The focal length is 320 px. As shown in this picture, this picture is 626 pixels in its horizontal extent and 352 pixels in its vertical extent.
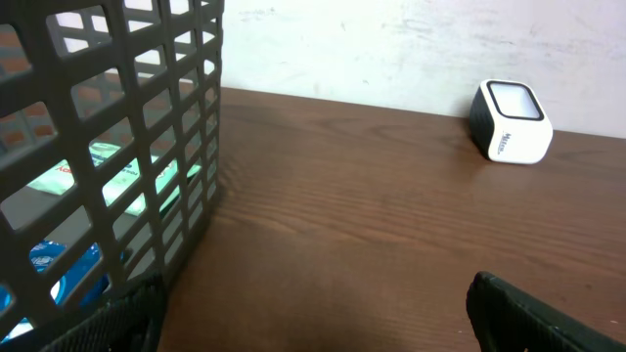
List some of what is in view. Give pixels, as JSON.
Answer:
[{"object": "basket wall", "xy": [127, 147]}]

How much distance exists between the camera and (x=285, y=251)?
30.8 cm

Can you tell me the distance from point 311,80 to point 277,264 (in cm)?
39.1

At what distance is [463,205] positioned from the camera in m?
0.385

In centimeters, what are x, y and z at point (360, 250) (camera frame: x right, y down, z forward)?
(4.5, 7.4, 31.7)

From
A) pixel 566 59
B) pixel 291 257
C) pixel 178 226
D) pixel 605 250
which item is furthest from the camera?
pixel 566 59

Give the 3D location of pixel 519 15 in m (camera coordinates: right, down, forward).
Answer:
(0.317, -0.251, 0.488)

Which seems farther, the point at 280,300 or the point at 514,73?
the point at 514,73

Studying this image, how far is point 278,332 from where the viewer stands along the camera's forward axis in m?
0.244

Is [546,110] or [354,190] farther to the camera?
[546,110]

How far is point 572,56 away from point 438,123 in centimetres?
23.2

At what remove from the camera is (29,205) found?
0.918ft

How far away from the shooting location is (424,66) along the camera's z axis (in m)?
0.548

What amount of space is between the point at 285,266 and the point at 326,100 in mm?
389

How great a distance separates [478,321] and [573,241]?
14.16 inches

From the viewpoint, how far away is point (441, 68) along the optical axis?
0.547 meters

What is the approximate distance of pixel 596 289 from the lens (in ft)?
0.988

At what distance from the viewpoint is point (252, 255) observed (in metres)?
0.301
